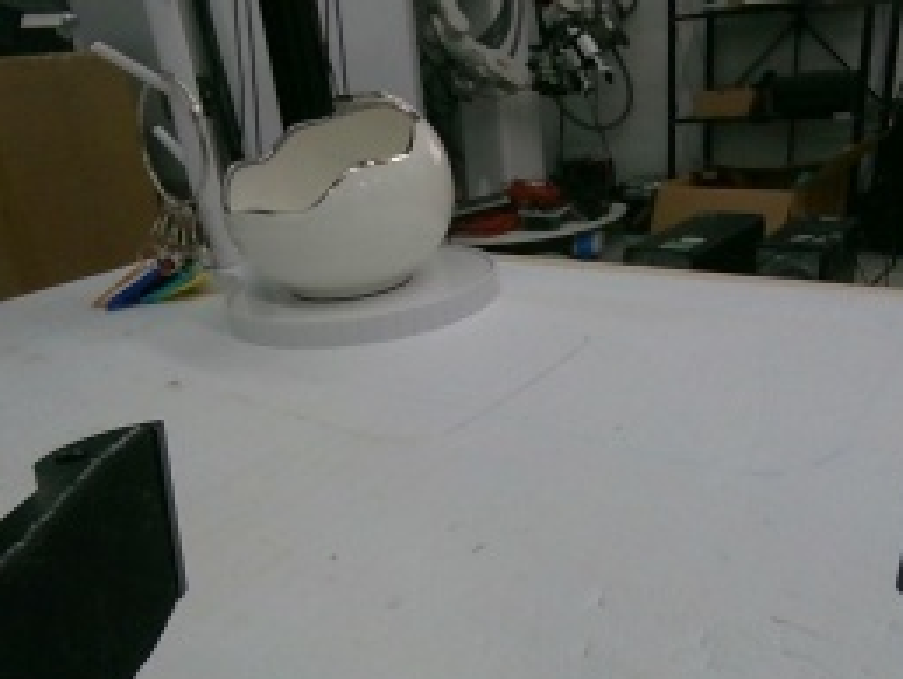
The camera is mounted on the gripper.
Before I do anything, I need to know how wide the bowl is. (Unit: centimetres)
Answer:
12.8 centimeters
